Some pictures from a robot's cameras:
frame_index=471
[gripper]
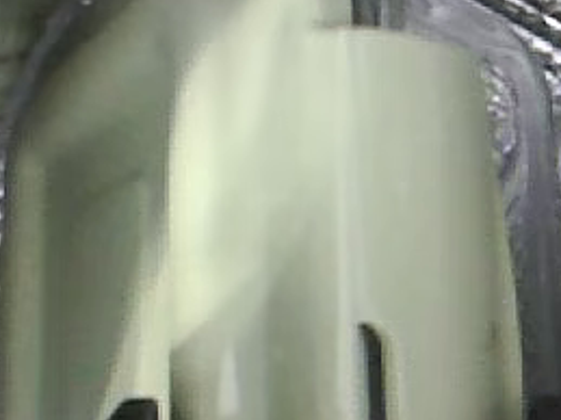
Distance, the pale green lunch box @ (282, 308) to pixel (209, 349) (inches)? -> 0.4 inches
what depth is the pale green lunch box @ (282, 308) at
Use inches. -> 3.8 inches
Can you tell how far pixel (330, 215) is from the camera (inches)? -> 3.8 inches
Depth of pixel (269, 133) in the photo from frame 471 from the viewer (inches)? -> 4.1 inches
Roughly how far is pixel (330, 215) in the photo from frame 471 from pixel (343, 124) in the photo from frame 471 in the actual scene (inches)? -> 0.3 inches
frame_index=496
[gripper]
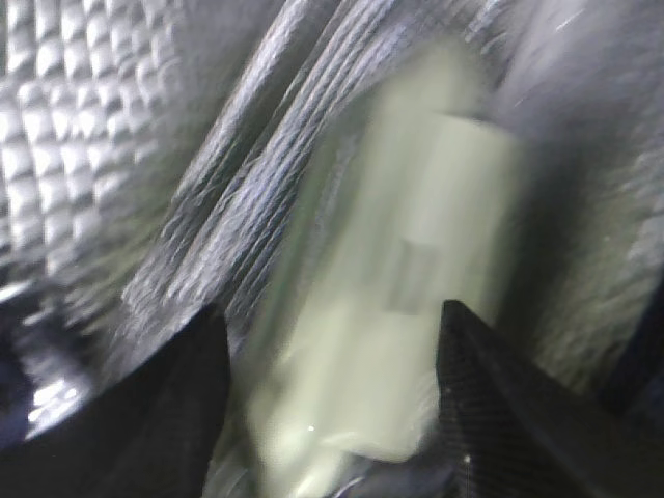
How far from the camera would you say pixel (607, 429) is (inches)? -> 2.8 inches
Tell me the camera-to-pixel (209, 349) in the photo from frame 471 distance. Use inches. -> 4.1 inches
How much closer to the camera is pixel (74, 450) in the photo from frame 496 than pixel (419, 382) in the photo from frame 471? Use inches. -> 1.1 inches
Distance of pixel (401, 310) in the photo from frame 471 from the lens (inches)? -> 3.7 inches
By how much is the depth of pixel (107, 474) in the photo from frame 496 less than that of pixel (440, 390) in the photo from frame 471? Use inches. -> 1.3 inches
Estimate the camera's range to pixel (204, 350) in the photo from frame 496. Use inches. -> 3.8 inches
